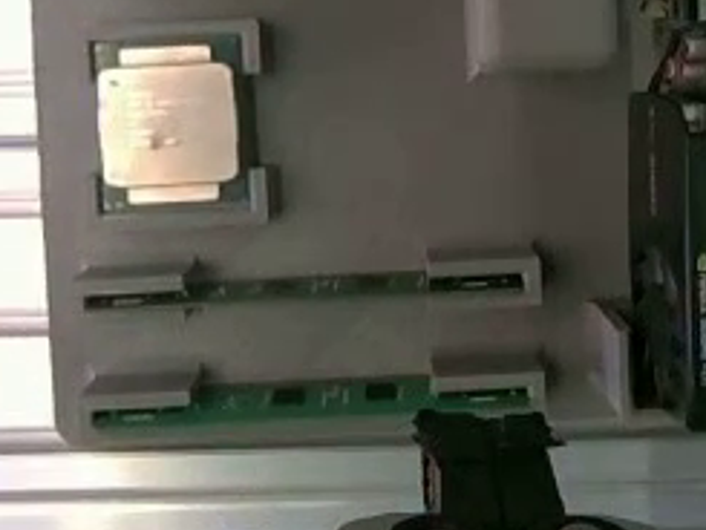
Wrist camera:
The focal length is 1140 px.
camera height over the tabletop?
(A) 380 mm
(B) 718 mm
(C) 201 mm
(A) 380 mm

